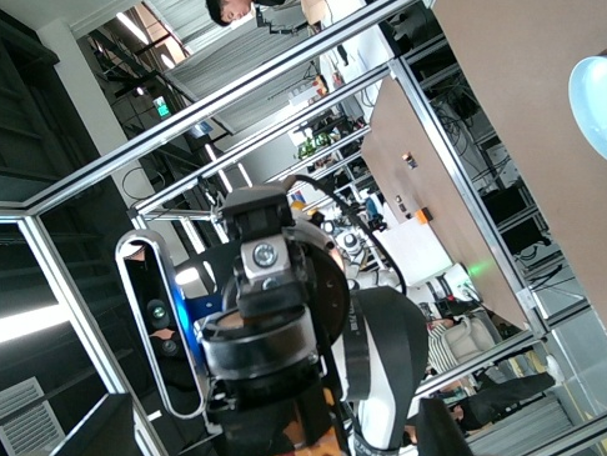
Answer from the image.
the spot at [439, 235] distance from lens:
264.2cm
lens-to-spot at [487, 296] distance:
222.3cm
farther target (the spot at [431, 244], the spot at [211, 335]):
the spot at [431, 244]
